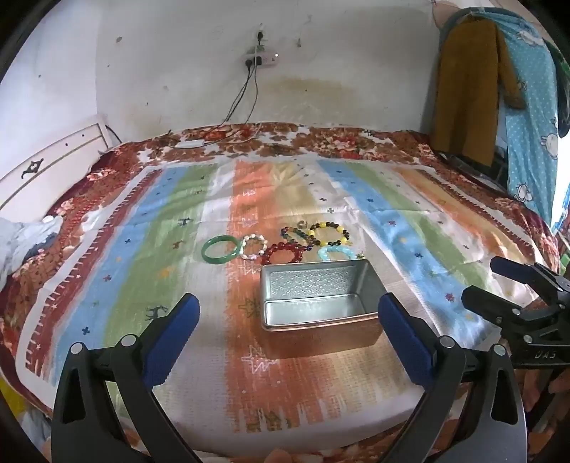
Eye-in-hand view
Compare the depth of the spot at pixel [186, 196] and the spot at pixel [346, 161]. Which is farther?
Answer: The spot at pixel [346, 161].
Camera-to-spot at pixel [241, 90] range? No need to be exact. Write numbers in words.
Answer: Ninety-two centimetres.
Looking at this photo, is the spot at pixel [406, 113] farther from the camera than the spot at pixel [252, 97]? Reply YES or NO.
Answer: YES.
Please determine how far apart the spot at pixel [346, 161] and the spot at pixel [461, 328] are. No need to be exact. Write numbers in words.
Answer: Seventy-six centimetres.
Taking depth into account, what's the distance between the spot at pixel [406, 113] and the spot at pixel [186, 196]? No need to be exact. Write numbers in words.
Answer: One hundred thirty-six centimetres.
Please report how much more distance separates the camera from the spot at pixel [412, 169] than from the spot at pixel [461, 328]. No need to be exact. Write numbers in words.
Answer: Sixty-six centimetres.
